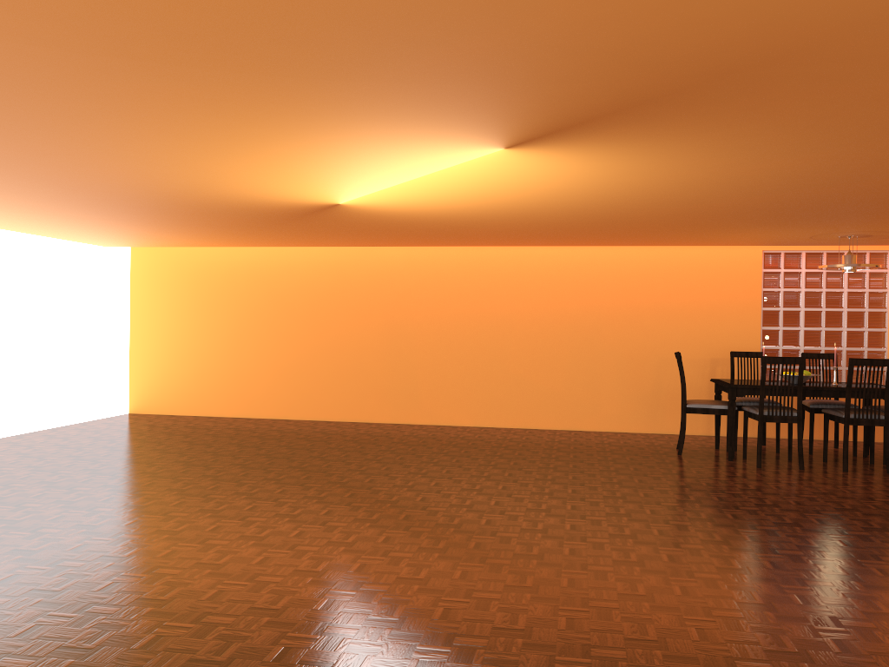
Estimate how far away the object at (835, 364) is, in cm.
594.0
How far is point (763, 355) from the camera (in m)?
5.928
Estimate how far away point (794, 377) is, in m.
5.951
